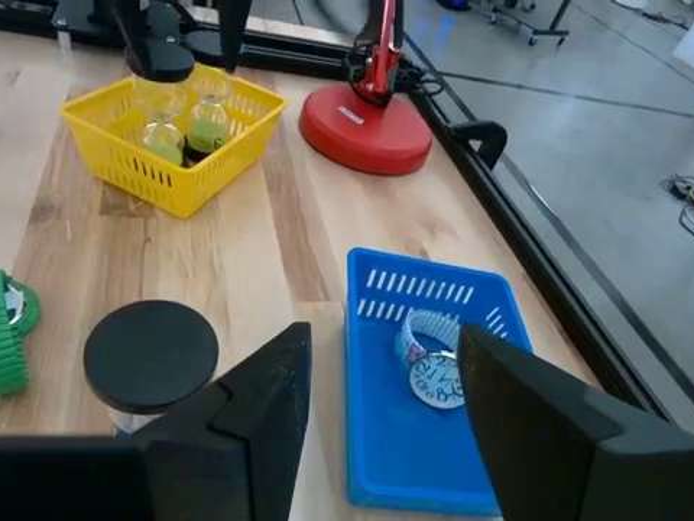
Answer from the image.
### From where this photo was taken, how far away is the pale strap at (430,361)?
28.9 centimeters

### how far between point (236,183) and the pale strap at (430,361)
23.1 centimeters

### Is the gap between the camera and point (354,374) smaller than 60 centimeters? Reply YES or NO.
YES

